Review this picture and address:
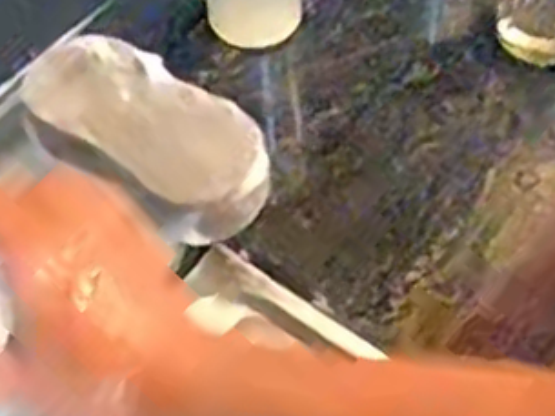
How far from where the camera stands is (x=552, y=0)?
77.3cm

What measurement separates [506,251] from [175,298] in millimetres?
287

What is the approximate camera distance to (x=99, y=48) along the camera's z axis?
2.212 feet

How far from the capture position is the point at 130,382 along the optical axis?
0.508 m

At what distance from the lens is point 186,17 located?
2.658 feet

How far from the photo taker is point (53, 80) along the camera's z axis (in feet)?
2.147

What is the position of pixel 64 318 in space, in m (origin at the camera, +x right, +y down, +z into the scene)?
(-0.092, 0.048, 0.504)

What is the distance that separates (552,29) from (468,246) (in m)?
0.173

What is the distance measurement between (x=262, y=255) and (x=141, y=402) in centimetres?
23.2

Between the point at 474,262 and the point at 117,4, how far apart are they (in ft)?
0.978

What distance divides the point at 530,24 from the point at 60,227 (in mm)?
406

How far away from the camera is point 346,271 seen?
729 millimetres

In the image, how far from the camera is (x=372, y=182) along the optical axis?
31.19 inches

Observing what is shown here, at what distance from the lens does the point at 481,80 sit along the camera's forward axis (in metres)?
0.820

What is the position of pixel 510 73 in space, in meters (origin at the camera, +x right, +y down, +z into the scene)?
(0.170, -0.098, 0.818)

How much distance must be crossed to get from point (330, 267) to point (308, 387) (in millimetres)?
223

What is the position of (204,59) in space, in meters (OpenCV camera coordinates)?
(-0.053, -0.108, 0.822)

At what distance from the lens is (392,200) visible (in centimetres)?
76.4
